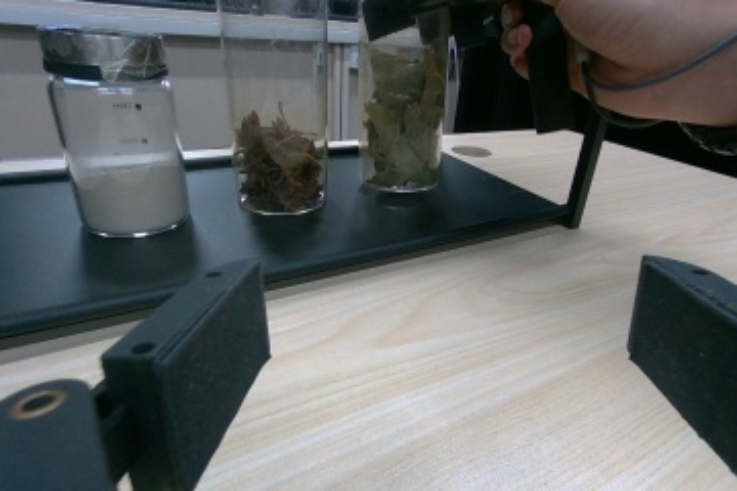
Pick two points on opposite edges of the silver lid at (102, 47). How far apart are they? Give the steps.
Actual size ~ 2.3 cm
Opposite edges: (101, 78), (104, 29)
Size in the image = sqrt((104 - 101)**2 + (78 - 29)**2) = 49 px
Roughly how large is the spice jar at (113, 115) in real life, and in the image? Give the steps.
Actual size ~ 10.8 cm
Opposite edges: (98, 29), (136, 237)
Size in the image = sqrt((136 - 98)**2 + (237 - 29)**2) = 211 px
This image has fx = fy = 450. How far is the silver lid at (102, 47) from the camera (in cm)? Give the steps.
Depth = focal length * actual size / size in the image = 450 * 2.3 / 49 = 21.1 cm
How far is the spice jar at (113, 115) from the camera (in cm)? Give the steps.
Depth = focal length * actual size / size in the image = 450 * 10.8 / 211 = 23.0 cm
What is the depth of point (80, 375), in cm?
17.0
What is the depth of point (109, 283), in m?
0.215
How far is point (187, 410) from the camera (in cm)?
6.8
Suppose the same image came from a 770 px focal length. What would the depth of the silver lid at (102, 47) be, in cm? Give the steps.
Depth = focal length * actual size / size in the image = 770 * 2.3 / 49 = 36.1 cm
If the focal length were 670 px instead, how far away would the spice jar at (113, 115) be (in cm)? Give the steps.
Depth = focal length * actual size / size in the image = 670 * 10.8 / 211 = 34.3 cm
